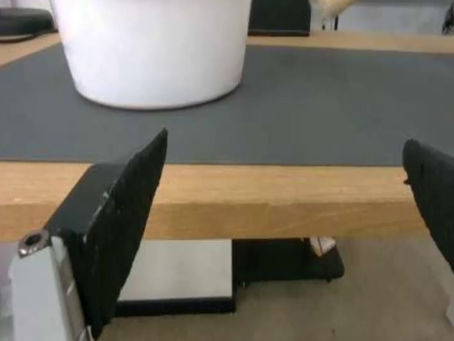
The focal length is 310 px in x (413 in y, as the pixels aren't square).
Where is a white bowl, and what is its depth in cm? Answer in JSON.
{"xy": [151, 44], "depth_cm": 27.9}
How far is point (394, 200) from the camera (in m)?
0.217
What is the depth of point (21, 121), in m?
0.282
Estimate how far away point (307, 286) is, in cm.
121.1
